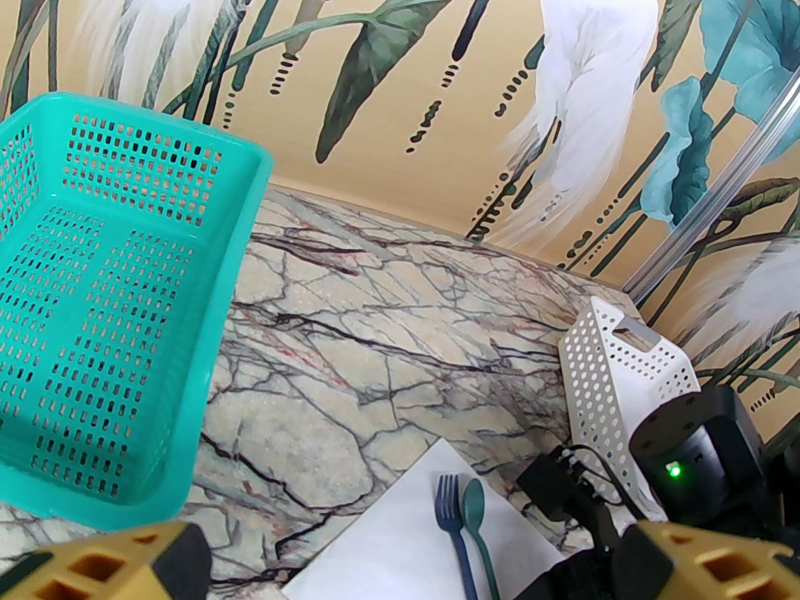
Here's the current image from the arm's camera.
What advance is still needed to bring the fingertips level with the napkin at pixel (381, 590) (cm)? 11 cm
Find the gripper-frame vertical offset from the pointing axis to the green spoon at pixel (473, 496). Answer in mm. 210 mm down
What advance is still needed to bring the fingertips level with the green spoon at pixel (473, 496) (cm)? 20 cm
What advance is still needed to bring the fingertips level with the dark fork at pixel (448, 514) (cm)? 18 cm
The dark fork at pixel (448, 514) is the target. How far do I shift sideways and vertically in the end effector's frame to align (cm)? 4 cm right / 22 cm down
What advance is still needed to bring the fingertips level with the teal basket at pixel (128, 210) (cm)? 34 cm
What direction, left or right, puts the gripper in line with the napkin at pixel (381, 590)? Left
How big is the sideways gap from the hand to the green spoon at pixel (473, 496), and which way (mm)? 61 mm right
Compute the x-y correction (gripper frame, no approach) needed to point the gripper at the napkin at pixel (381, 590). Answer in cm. 1 cm left / 22 cm down
